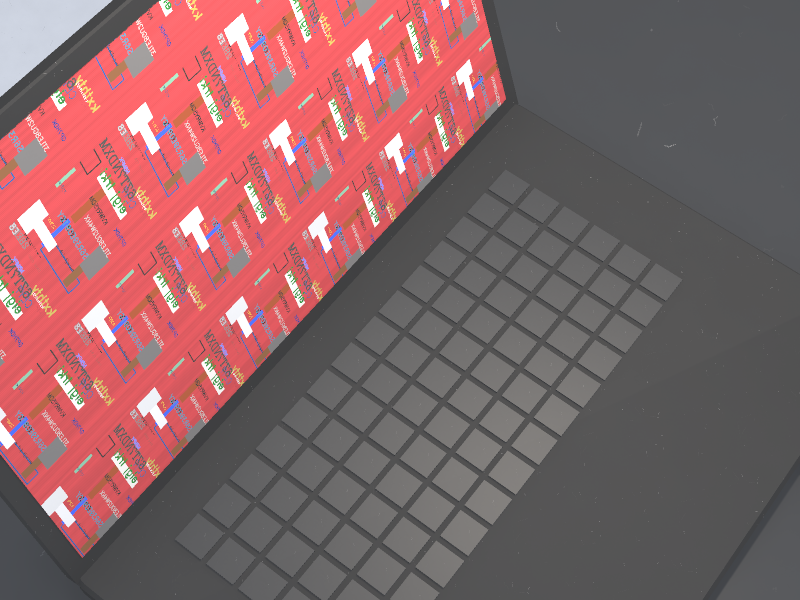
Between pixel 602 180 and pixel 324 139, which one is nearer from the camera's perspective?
pixel 324 139

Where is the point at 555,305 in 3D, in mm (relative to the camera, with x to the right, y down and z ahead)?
(79, 3, 706)

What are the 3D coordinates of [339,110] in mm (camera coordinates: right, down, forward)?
(-28, -89, 656)

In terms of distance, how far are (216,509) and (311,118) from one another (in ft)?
0.610

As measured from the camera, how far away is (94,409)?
0.600m

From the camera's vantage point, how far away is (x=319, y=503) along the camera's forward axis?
65.1 centimetres

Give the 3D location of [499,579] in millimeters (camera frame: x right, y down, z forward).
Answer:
(45, 127, 634)

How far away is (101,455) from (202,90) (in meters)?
0.166

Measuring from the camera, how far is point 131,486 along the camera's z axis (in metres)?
0.635

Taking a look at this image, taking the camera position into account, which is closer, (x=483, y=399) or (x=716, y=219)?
(x=483, y=399)

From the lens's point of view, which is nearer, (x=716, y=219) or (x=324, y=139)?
(x=324, y=139)

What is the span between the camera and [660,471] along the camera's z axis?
26.09 inches

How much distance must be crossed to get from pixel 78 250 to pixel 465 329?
0.704 feet

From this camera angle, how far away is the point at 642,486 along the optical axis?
65.9 centimetres

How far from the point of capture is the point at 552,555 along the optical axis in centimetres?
64.1

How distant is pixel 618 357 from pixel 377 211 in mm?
141

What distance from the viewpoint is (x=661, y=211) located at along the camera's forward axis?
737 mm

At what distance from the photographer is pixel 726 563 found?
641 mm

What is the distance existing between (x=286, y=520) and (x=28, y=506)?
11.9cm

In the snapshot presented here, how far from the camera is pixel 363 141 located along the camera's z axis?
67.8 cm

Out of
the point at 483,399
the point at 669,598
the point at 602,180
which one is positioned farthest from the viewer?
the point at 602,180

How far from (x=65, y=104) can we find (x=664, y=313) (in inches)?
12.76

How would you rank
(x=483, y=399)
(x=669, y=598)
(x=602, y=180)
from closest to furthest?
(x=669, y=598) < (x=483, y=399) < (x=602, y=180)
